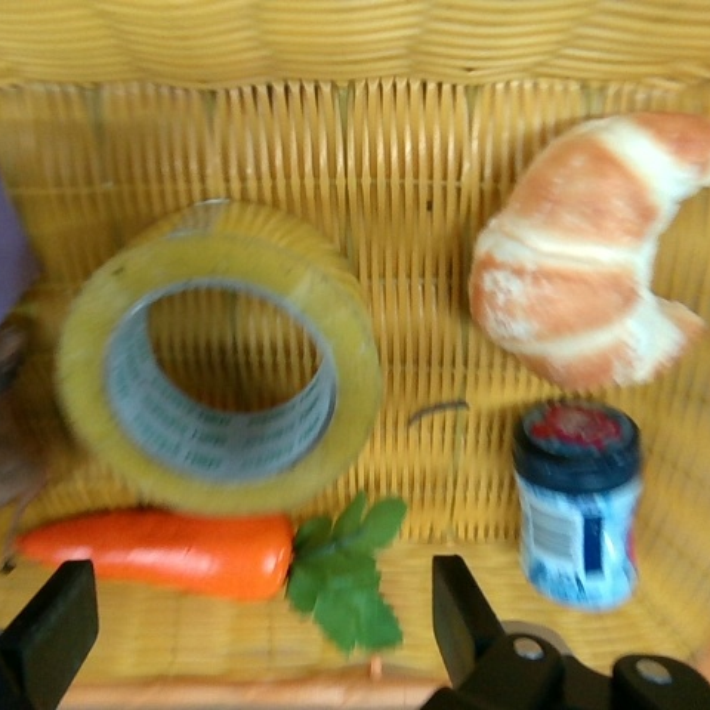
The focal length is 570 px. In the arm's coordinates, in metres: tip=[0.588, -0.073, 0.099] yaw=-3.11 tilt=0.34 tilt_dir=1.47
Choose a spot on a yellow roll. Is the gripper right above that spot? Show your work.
Yellow roll: pixel (197, 457)
Going straight down, the gripper lands at: (280, 446)
Offset right in the image ≈ -0.032 m
Offset up in the image ≈ -0.006 m
Image right, in the arm's axes = (cos(yaw), sin(yaw)) = (cos(-3.11), sin(-3.11)) = (-1.000, -0.032)
Image up, in the arm's axes = (-sin(yaw), cos(yaw)) = (0.032, -1.000)
Move = offset right * image right + offset up * image up = -0.032 * (-1.000, -0.032) + (-0.006) * (0.032, -1.000) = (0.032, 0.007) m
Target = tip + move = (0.588, -0.073) + (0.032, 0.007) = (0.620, -0.066) m
Distance to move = sqrt(0.032^2 + 0.007^2) = 0.033 m
Lined up (within 0.02 m)? 0.033 >= 0.02, so no
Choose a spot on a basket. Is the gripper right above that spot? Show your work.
Basket: pixel (383, 122)
Going straight down, the gripper lands at: (280, 446)
Offset right in the image ≈ 0.037 m
Offset up in the image ≈ 0.112 m
Image right, in the arm's axes = (cos(yaw), sin(yaw)) = (cos(-3.11), sin(-3.11)) = (-1.000, -0.032)
Image up, in the arm's axes = (-sin(yaw), cos(yaw)) = (0.032, -1.000)
Move = offset right * image right + offset up * image up = 0.037 * (-1.000, -0.032) + 0.112 * (0.032, -1.000) = (-0.033, -0.113) m
Target = tip + move = (0.588, -0.073) + (-0.033, -0.113) = (0.555, -0.186) m
Distance to move = sqrt((-0.033)^2 + (-0.113)^2) = 0.118 m
Lined up (within 0.02 m)? 0.118 >= 0.02, so no
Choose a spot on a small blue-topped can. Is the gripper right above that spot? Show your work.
Small blue-topped can: pixel (577, 457)
Going straight down, the gripper lands at: (280, 446)
Offset right in the image ≈ 0.115 m
Offset up in the image ≈ -0.007 m
Image right, in the arm's axes = (cos(yaw), sin(yaw)) = (cos(-3.11), sin(-3.11)) = (-1.000, -0.032)
Image up, in the arm's axes = (-sin(yaw), cos(yaw)) = (0.032, -1.000)
Move = offset right * image right + offset up * image up = 0.115 * (-1.000, -0.032) + (-0.007) * (0.032, -1.000) = (-0.115, 0.003) m
Target = tip + move = (0.588, -0.073) + (-0.115, 0.003) = (0.473, -0.070) m
Distance to move = sqrt((-0.115)^2 + 0.003^2) = 0.115 m
Lined up (within 0.02 m)? 0.115 >= 0.02, so no
